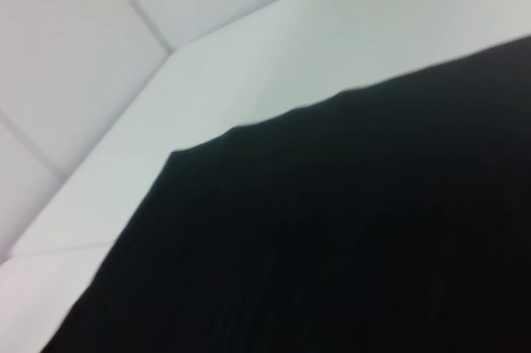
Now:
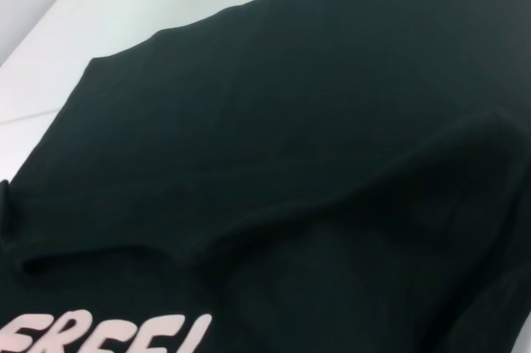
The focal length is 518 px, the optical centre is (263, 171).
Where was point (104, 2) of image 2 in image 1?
[168, 122]
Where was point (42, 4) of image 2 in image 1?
[108, 119]
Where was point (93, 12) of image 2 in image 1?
[158, 132]
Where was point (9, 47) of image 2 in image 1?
[76, 161]
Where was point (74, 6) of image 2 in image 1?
[138, 123]
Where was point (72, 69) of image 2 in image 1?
[138, 194]
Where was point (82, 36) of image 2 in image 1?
[147, 157]
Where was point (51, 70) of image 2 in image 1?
[117, 193]
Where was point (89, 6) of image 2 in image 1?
[153, 124]
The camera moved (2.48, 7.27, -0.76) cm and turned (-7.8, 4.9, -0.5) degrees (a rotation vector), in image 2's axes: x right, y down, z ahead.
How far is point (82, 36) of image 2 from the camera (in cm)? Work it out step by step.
Same point in image 1: (147, 157)
Lens distortion: small
Corrected for the turn = (147, 157) rotated by (7.8, -4.9, 0.5) degrees = (98, 83)
Shift in y = 83 − 36 = 47 px
Pixels from centre = 83 − 171 = -88 px
Depth = (focal length × move down − pixels from centre × move ahead) / shift = (518 × 7.27 − (-88) × (-0.76)) / 47 = (3765.86 − 66.88) / 47 = 3698.98 / 47 = 78.7 cm
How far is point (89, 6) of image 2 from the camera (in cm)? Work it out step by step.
Same point in image 1: (153, 124)
Lens distortion: small
Corrected for the turn = (153, 124) rotated by (7.8, -4.9, 0.5) degrees = (103, 48)
Shift in y = 48 − 6 = 42 px
Pixels from centre = 48 − 171 = -123 px
Depth = (focal length × move down − pixels from centre × move ahead) / shift = (518 × 7.27 − (-123) × (-0.76)) / 42 = (3765.86 − 93.48) / 42 = 3672.38 / 42 = 87.4 cm
